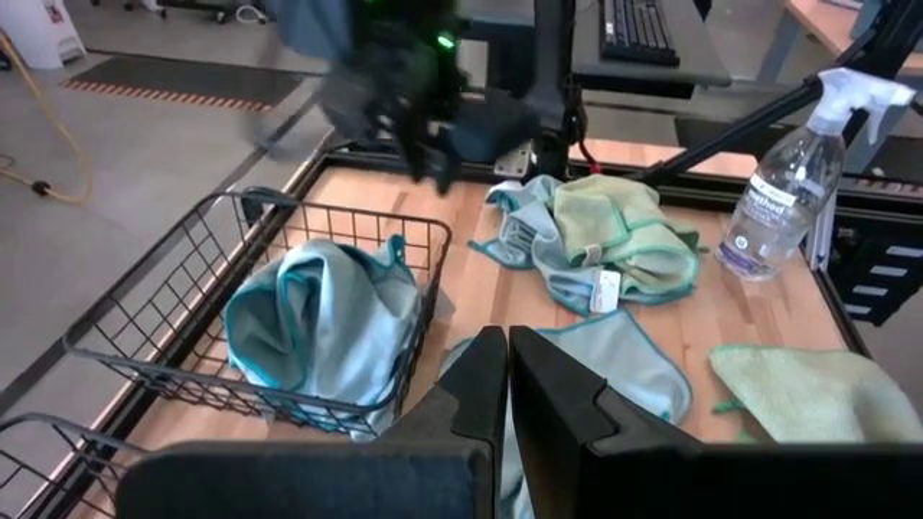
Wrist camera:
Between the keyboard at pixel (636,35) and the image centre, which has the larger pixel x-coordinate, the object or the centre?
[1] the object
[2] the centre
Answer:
[1]
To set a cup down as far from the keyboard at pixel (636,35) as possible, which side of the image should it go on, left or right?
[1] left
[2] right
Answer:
[1]
